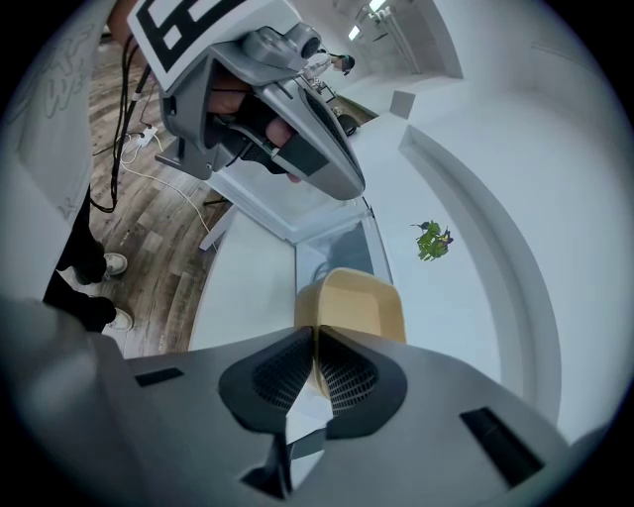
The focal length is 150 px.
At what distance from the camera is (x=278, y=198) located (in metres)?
0.322

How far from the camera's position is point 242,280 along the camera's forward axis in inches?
11.44

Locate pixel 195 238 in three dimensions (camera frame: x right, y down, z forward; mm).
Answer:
(-798, -91, 847)

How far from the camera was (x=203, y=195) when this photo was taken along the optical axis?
3.159ft

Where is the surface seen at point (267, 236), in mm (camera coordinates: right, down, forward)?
(-125, -42, 389)

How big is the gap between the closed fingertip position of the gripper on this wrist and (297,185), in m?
0.269

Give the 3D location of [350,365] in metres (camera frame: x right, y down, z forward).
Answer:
(0.020, 0.066, 0.072)

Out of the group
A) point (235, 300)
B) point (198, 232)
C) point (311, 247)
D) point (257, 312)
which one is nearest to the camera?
point (235, 300)

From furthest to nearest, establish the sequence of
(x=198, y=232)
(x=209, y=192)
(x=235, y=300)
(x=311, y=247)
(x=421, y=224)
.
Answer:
(x=209, y=192) > (x=198, y=232) > (x=311, y=247) > (x=421, y=224) > (x=235, y=300)

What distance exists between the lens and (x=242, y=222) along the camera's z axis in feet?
1.093

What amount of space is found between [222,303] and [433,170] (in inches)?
46.37

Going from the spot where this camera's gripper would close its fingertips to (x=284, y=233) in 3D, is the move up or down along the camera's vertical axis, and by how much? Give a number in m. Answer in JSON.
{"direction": "up", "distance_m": 0.104}

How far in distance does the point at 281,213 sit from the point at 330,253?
240mm

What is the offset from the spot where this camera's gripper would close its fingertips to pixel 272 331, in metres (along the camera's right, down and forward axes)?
(-0.087, 0.128, 0.202)

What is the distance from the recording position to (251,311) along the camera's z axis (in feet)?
0.931

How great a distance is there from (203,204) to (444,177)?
161.4 centimetres

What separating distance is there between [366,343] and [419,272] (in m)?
0.652

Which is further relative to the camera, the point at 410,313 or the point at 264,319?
the point at 410,313

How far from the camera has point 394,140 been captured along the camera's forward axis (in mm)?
923

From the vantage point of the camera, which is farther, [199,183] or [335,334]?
[199,183]

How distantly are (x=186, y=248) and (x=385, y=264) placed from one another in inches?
42.68

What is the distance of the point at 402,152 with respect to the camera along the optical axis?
929 millimetres

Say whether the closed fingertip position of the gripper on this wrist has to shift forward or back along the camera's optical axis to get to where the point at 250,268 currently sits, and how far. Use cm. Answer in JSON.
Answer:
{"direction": "forward", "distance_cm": 20.9}

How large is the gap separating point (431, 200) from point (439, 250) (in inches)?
21.38

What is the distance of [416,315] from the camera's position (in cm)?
50.5

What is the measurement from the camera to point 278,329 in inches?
12.75

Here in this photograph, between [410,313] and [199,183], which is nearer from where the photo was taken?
[410,313]
